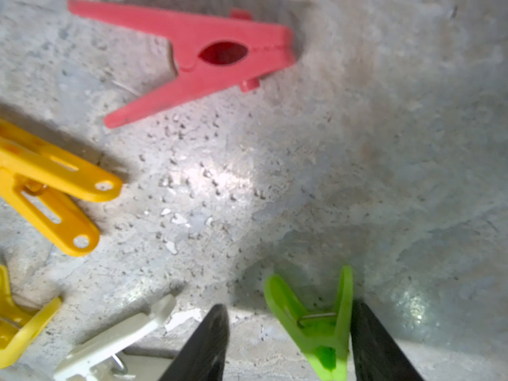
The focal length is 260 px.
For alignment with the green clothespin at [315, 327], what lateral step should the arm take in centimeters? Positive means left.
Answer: -1.1
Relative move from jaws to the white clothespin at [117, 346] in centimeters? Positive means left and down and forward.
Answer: 6.7, 1.5, -0.1
